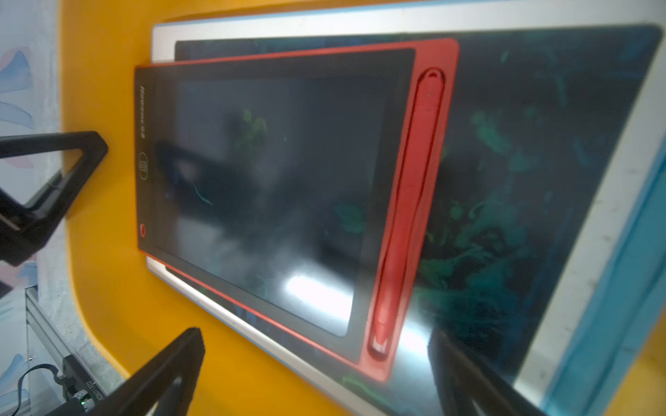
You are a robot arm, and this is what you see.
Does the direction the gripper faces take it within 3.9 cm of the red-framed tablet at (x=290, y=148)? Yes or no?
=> No.
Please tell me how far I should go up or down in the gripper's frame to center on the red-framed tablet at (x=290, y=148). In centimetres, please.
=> up by 5.9
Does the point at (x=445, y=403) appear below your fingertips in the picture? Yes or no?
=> Yes.
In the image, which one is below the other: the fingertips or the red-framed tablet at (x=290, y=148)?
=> The fingertips.
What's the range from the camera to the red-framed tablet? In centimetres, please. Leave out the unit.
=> 12.2
